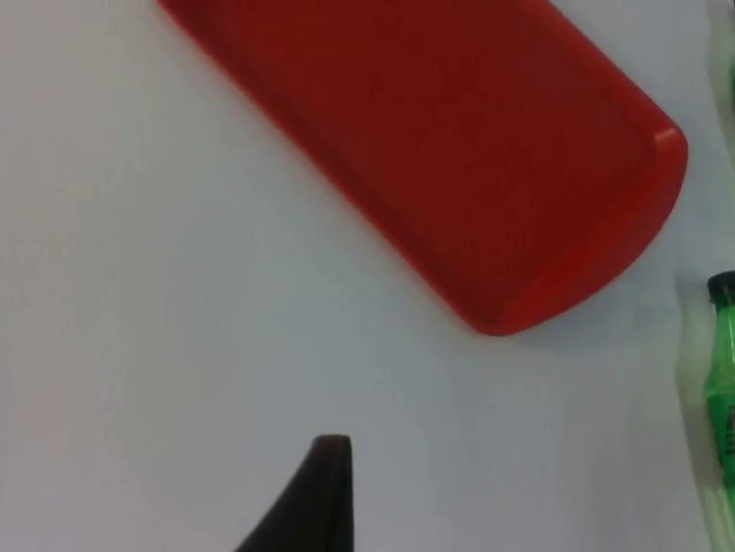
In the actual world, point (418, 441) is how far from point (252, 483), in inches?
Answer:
My estimate is 4.0 in.
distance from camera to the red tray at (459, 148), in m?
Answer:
Estimated at 0.504 m.
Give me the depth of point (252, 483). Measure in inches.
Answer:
Looks like 15.3 in.
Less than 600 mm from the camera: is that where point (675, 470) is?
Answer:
Yep.
